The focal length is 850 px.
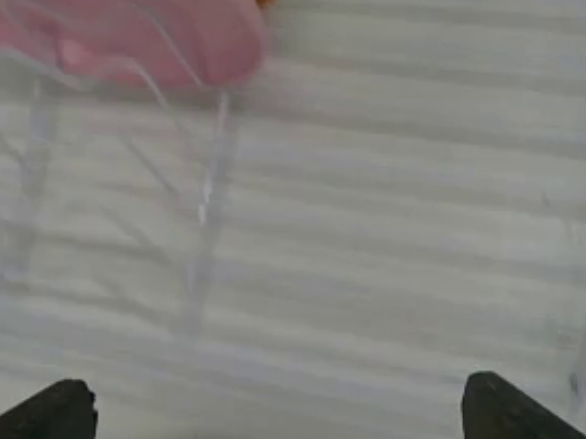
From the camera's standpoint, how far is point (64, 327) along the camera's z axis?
0.461 metres

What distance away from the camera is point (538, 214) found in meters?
0.398

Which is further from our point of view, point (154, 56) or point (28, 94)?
point (28, 94)

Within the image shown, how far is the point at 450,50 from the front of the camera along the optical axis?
0.422 metres

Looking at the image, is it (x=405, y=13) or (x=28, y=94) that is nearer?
(x=405, y=13)

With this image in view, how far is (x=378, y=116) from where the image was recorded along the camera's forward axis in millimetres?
428

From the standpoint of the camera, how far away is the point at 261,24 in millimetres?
351

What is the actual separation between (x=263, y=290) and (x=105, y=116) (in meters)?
0.135

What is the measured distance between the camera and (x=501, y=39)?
0.416 meters

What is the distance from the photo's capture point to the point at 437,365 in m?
0.400

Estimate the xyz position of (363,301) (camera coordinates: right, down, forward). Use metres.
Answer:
(0.035, 0.041, 0.416)

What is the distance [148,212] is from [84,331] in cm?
7.4

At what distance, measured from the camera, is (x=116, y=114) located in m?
0.471

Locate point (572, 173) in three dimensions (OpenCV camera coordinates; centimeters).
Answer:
(13.1, -2.1, 39.6)

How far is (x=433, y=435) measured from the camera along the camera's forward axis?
1.298ft

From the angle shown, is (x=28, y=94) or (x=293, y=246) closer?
(x=293, y=246)

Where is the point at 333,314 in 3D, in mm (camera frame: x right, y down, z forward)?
(20, 48, 419)

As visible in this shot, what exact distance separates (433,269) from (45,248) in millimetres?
216

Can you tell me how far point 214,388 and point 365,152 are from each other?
0.143 metres

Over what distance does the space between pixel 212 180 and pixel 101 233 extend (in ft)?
0.230

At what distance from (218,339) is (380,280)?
0.090 metres
